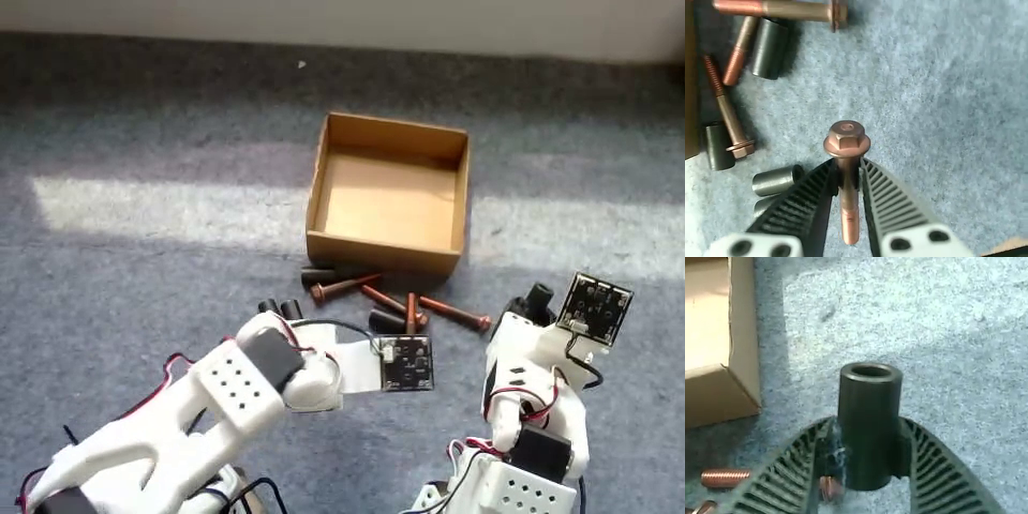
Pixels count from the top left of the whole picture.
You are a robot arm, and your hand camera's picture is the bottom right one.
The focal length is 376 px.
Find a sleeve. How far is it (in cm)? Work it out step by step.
Position in the image: (870, 422)
Endpoints: (868, 362), (873, 489)
Span in pixels = √((873 - 868)² + (489 - 362)²) = 127 px
Real span ≈ 4.0 cm
Depth = focal length × real span / span in pixels = 376 × 4.0 / 127 = 11.8 cm
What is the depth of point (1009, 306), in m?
0.253
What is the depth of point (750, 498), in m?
0.087
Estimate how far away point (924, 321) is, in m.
0.249
